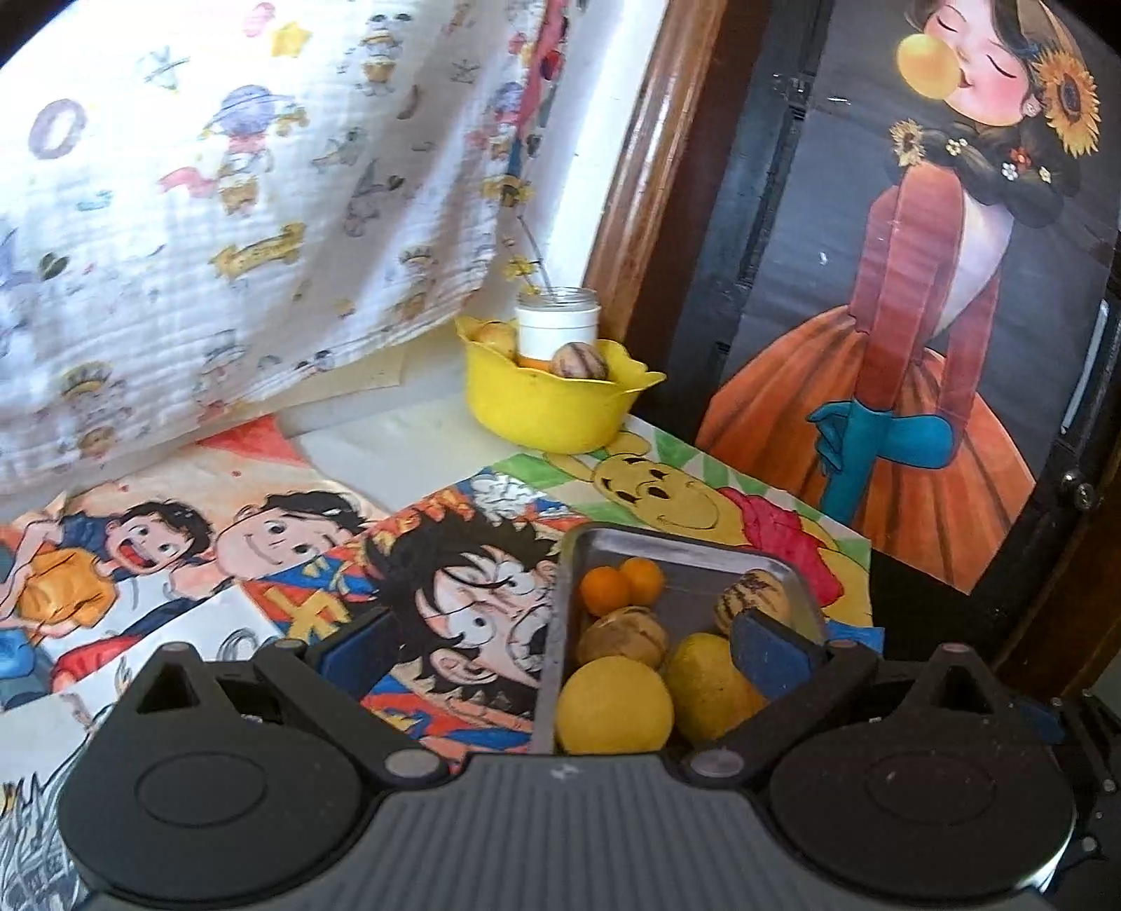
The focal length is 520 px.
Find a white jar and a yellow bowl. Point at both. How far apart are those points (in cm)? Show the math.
White jar: at (554, 317), depth: about 46.4 cm
Yellow bowl: at (534, 409), depth: about 47.5 cm
Gap across the image: about 8.7 cm
Depth gap = 47.5 - 46.4 = 1.1 cm
Total distance = sqrt(gap across the image^2 + depth gap^2) = sqrt(8.7^2 + 1.1^2) = 8.8 cm
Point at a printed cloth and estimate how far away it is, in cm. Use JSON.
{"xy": [263, 194], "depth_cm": 24.7}
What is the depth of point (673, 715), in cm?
22.4
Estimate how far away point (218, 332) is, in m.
0.274
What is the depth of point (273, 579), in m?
0.265
